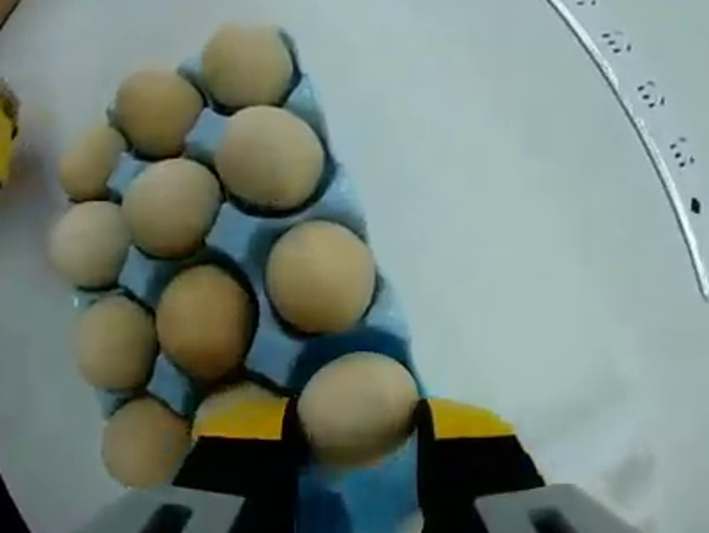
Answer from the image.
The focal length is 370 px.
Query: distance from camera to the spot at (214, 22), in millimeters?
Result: 182 mm
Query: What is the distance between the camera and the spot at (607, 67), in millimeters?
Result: 154 mm
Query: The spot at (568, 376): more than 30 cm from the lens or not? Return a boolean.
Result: false
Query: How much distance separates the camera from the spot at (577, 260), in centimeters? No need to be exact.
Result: 15 cm
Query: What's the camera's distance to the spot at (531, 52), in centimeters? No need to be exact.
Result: 16 cm
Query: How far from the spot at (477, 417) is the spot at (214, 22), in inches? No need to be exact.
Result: 10 in
